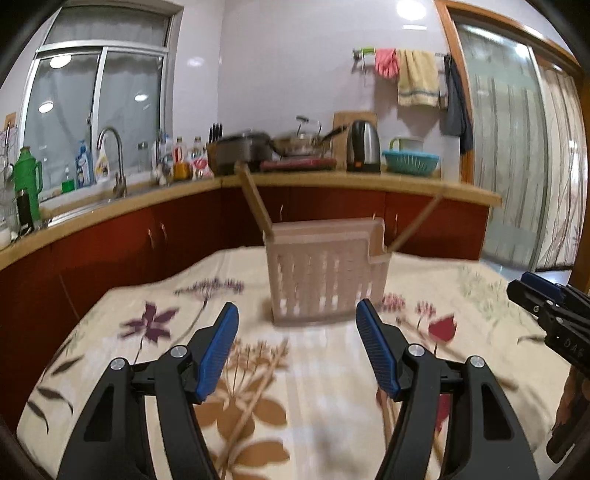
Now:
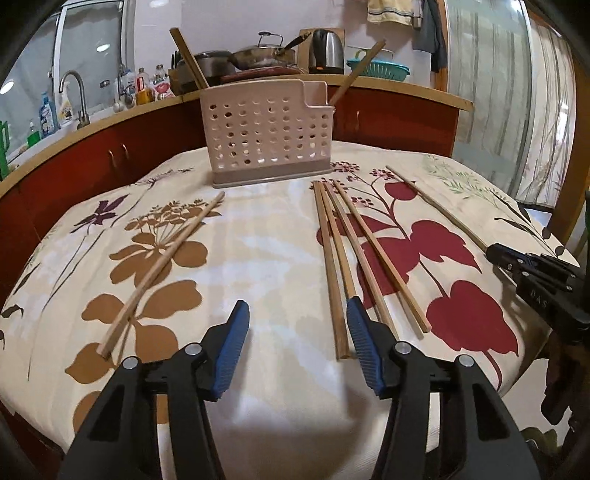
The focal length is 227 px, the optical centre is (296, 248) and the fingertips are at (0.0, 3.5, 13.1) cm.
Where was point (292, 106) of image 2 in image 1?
[355, 260]
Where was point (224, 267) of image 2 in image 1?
[304, 427]
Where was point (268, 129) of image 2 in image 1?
[331, 281]
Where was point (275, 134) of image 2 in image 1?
[337, 285]
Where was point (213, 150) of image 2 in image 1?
[278, 296]
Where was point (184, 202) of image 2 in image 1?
[246, 341]
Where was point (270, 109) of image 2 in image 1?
[334, 262]
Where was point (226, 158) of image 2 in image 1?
[289, 305]
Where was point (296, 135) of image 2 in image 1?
[356, 285]
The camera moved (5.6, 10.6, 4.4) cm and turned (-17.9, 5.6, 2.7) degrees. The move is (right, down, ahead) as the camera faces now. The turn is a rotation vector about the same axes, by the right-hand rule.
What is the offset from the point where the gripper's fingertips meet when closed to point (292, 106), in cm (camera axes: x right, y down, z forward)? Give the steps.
Match in image 1: (355, 260)
Lens distortion: too large to triangulate
Estimated depth ≈ 25.8 cm
Right of the camera ≈ -0.5 cm
Down from the camera ≈ -18.8 cm
Offset = (right, down, depth) - fingertips = (-0.5, -18.8, 25.8) - (0.0, 3.5, 13.1) = (-0.5, -22.3, 12.7) cm
Between the fingers? no
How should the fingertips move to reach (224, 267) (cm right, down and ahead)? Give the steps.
Match in image 1: (304, 427)
Lens distortion: too large to triangulate
Estimated depth ≈ 18.4 cm
Right of the camera ≈ -6.1 cm
Down from the camera ≈ 1.6 cm
Offset = (right, down, depth) - fingertips = (-6.1, 1.6, 18.4) - (0.0, 3.5, 13.1) = (-6.1, -1.9, 5.3) cm
Between the fingers? no
